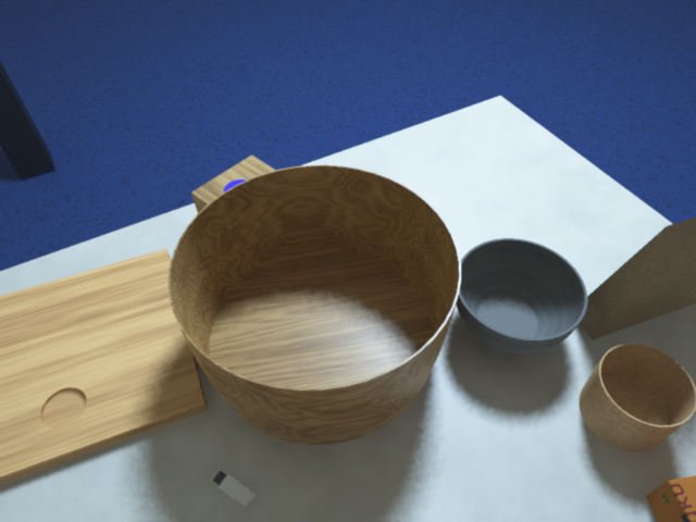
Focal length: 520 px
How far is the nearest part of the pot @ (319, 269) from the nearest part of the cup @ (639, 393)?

Approximately 111 mm.

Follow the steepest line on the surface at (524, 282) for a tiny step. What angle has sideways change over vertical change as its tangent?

Approximately 43 degrees.

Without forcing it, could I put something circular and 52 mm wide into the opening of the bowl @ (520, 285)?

Yes.

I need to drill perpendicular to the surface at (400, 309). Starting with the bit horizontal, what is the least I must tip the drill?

Approximately 90 degrees.

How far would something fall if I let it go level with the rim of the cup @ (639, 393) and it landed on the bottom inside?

Approximately 40 mm.

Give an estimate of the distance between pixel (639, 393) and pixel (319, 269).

Approximately 287 mm.

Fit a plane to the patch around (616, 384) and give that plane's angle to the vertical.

Approximately 90 degrees.

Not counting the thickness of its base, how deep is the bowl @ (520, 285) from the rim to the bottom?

Approximately 48 mm.

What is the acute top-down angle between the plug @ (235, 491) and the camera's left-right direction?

Approximately 33 degrees.

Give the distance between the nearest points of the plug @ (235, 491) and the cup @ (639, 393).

Approximately 253 mm.

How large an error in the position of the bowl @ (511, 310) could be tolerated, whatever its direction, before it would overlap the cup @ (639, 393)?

Approximately 27 mm.

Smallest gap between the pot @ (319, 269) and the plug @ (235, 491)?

Approximately 37 mm.

